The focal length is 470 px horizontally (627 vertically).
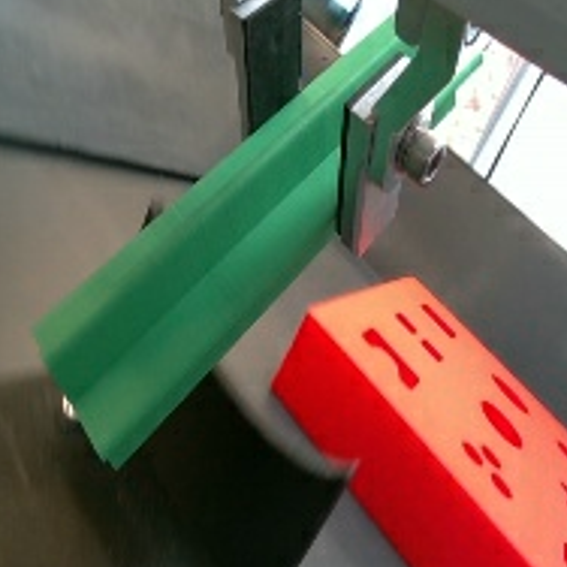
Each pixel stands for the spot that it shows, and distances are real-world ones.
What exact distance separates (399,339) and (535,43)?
0.284 metres

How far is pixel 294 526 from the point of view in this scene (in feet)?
0.551

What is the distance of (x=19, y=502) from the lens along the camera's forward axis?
165 mm

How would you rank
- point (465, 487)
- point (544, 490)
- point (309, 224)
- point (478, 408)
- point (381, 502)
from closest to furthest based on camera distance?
point (309, 224) < point (465, 487) < point (381, 502) < point (544, 490) < point (478, 408)

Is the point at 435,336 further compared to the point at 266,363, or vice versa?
the point at 435,336

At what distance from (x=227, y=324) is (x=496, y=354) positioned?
0.473 meters

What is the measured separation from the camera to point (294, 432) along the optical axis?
0.290 metres

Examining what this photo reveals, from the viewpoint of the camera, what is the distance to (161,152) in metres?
0.429

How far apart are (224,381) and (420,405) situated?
0.487 ft

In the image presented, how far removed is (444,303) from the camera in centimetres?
55.0

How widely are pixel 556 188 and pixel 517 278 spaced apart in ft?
4.565

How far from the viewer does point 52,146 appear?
1.136 ft

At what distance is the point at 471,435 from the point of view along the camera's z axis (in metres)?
0.296

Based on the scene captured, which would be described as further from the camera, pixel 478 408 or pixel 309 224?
pixel 478 408

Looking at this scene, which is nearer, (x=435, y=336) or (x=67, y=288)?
(x=67, y=288)

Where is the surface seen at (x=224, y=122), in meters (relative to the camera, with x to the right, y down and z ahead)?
(-0.063, -0.131, 0.505)

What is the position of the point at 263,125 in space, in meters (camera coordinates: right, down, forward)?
(-0.006, -0.034, 0.135)

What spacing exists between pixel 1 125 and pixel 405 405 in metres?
0.295

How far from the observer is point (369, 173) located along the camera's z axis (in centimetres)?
11.7

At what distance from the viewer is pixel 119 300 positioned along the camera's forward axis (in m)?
0.113

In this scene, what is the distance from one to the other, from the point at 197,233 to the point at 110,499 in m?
0.107

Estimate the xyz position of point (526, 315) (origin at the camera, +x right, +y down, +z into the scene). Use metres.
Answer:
(0.268, 0.026, 0.512)

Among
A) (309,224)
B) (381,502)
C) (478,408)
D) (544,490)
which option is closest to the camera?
(309,224)
